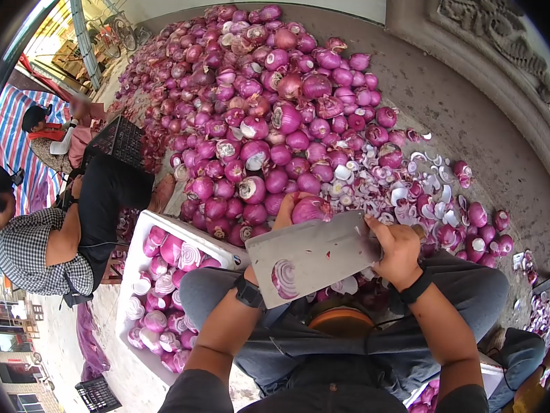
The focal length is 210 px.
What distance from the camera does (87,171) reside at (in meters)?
0.508

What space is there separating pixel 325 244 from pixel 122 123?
120.7 centimetres

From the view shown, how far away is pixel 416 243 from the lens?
0.269 m

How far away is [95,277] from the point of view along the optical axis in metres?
0.547

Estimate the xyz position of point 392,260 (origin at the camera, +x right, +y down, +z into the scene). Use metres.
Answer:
(0.172, 0.076, 0.267)

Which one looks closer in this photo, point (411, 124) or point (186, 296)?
point (186, 296)

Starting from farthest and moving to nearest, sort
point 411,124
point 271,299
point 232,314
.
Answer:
1. point 411,124
2. point 232,314
3. point 271,299

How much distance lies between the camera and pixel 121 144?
0.896 metres

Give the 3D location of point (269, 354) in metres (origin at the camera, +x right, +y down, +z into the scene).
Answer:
(-0.012, 0.296, 0.350)

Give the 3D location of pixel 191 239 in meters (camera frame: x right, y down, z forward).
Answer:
(-0.235, 0.091, 0.557)

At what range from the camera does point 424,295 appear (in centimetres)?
25.2

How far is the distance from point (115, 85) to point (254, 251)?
8.939 feet

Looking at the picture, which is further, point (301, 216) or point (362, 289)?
point (362, 289)

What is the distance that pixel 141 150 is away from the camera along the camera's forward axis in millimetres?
1035

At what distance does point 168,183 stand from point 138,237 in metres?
0.383

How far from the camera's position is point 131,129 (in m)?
0.957

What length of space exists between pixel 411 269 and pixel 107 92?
305.4 centimetres

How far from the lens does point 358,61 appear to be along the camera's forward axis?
61.5 cm

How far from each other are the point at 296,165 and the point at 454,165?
2.220 feet

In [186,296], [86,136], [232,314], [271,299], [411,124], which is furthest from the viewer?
[86,136]

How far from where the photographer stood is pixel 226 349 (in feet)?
0.948

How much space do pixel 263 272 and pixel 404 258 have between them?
20.8cm
